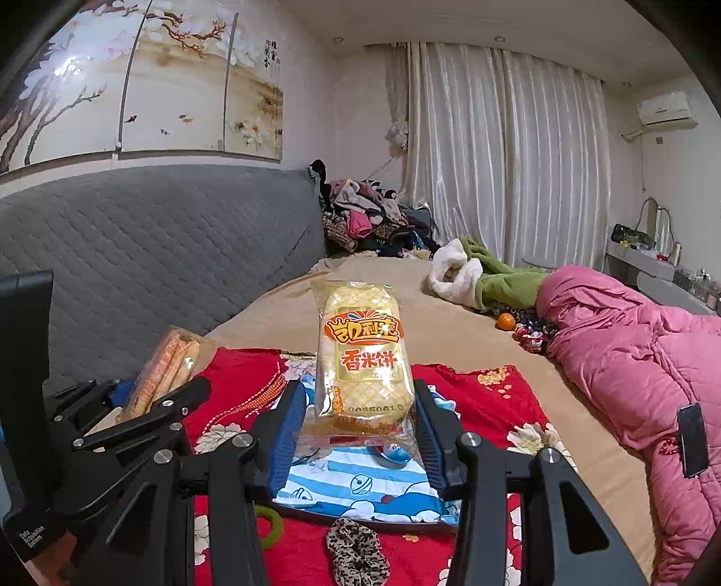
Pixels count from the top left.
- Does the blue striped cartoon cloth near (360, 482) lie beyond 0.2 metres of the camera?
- Yes
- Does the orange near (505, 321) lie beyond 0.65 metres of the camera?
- Yes
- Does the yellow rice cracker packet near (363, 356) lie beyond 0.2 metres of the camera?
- No
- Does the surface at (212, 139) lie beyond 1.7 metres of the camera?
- No
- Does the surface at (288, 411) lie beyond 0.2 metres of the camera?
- No
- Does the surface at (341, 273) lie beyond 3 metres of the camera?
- No
